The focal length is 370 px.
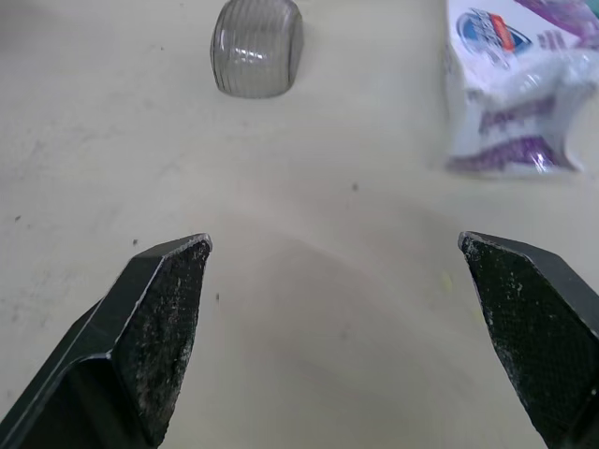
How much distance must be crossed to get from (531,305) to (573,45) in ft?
0.472

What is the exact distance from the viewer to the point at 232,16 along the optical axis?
17.5cm

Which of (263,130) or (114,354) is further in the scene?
(263,130)

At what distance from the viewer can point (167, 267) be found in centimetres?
7.4

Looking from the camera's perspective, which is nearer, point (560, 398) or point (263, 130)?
point (560, 398)

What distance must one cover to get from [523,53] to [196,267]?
0.534 feet

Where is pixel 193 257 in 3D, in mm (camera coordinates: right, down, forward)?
(-26, 8, 90)

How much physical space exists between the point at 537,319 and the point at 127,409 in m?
0.076

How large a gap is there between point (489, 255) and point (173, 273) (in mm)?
73

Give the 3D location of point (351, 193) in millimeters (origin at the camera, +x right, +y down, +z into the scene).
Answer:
(22, -14, 160)

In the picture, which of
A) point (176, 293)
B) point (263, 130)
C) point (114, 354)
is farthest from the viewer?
point (263, 130)

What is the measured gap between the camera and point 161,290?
7.1cm

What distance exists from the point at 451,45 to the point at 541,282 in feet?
0.442

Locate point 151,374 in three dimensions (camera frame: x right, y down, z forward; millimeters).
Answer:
(-27, 27, 66)

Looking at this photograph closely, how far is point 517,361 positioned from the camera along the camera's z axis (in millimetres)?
77

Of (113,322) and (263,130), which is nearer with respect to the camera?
(113,322)

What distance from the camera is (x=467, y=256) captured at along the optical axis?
0.098m

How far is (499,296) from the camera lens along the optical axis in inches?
3.29

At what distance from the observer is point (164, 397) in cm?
7.1

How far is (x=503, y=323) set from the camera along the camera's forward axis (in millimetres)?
83

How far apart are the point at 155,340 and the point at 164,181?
0.384ft

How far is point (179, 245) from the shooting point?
0.282 ft

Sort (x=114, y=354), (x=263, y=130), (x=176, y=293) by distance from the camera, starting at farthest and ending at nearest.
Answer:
(x=263, y=130)
(x=176, y=293)
(x=114, y=354)
